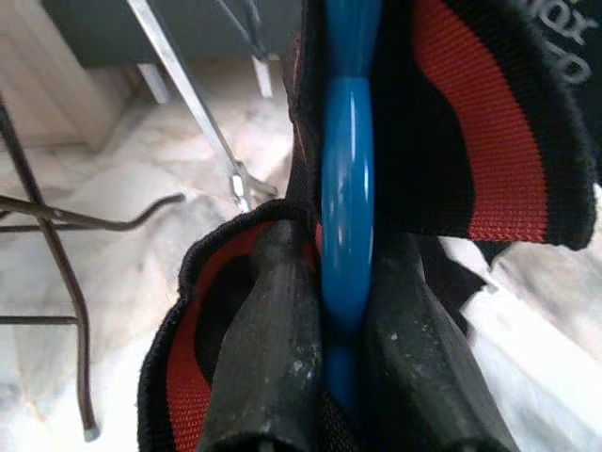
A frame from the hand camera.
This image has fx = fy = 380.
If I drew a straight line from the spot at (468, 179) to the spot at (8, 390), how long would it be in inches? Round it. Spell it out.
forty-one inches

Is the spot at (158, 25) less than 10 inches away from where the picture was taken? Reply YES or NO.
NO

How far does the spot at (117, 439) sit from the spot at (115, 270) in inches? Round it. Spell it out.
fifteen inches

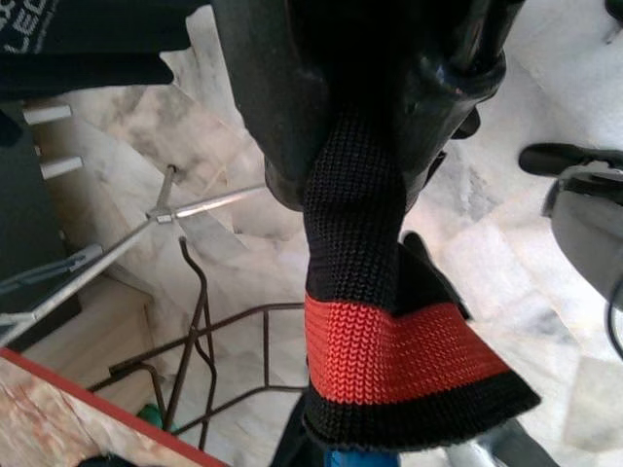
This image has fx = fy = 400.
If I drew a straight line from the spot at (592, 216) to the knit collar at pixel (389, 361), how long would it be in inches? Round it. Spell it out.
thirteen inches

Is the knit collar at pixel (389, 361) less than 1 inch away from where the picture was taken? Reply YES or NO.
NO

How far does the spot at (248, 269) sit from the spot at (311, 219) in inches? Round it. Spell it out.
thirty-seven inches

